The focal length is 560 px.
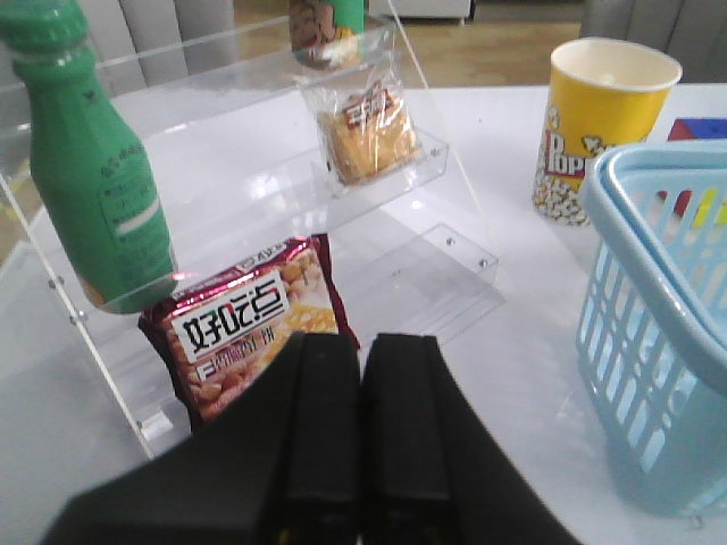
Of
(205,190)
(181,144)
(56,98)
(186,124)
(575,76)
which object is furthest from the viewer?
(181,144)

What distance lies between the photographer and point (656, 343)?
1.102ft

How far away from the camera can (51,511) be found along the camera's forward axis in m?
0.391

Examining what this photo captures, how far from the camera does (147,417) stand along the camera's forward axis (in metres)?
0.448

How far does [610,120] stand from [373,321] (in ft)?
0.962

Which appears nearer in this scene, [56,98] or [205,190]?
[56,98]

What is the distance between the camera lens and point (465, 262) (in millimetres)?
584

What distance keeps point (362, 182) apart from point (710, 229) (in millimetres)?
281

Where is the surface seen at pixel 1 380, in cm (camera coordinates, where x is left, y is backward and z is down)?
(30.7, -47.5, 11.3)

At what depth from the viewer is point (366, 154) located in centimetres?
48.1

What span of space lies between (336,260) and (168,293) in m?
0.232

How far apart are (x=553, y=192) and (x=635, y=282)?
313mm

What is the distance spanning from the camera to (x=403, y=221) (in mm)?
641

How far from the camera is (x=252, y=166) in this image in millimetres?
730

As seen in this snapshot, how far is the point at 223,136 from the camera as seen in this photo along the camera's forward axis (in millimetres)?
792

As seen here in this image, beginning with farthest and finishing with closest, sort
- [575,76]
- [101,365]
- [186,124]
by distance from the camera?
[575,76] → [186,124] → [101,365]

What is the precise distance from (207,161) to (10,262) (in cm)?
25.8

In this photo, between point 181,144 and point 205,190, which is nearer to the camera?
point 205,190

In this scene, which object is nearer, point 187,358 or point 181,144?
point 187,358

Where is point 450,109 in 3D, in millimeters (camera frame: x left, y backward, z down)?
(-131, -849, -210)

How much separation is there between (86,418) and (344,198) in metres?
0.272

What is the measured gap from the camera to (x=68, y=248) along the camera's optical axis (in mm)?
358

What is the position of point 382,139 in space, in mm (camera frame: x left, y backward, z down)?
(-16, -489, -95)
